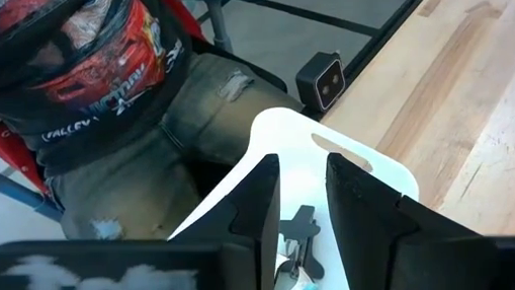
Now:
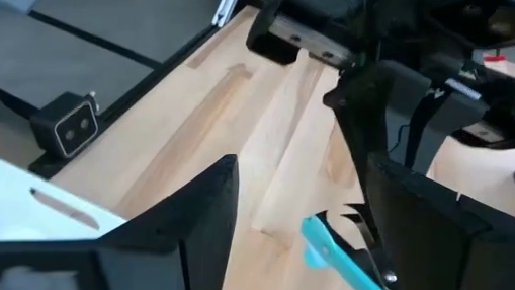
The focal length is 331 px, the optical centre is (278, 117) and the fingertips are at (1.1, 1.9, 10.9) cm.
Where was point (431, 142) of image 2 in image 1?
out of view
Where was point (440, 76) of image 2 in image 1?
out of view
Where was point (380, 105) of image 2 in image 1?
out of view
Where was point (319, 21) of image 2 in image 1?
out of view
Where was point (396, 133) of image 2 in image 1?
out of view
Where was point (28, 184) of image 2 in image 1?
[310, 128]
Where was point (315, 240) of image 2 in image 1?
out of view
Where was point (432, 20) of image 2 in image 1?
out of view
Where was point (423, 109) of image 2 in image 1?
out of view
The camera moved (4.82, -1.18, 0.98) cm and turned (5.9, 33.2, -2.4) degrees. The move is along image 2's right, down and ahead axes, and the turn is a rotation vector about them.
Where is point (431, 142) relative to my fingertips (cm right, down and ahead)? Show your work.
Same point in image 1: out of view, so can't triangulate
Depth by eye ≈ 15.3 cm
Right of the camera = (x - centre x) · depth / focal length = (431 - 278) · 15.3 / 331 = 7.1 cm
Down from the camera = (y - centre y) · depth / focal length = (142 - 117) · 15.3 / 331 = 1.2 cm
From the fingertips = (right, down, depth) - fingertips = (7.1, 1.2, 15.3) - (1.1, 1.9, 10.9) = (6.0, -0.7, 4.4) cm
Between the fingers? no
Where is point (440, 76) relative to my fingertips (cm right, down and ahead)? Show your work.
Same point in image 1: out of view, so can't triangulate
Depth by eye ≈ 15.8 cm
Right of the camera = (x - centre x) · depth / focal length = (440 - 278) · 15.8 / 331 = 7.7 cm
Down from the camera = (y - centre y) · depth / focal length = (76 - 117) · 15.8 / 331 = -2.0 cm
From the fingertips = (right, down, depth) - fingertips = (7.7, -2.0, 15.8) - (1.1, 1.9, 10.9) = (6.6, -3.9, 4.9) cm
Between the fingers? no
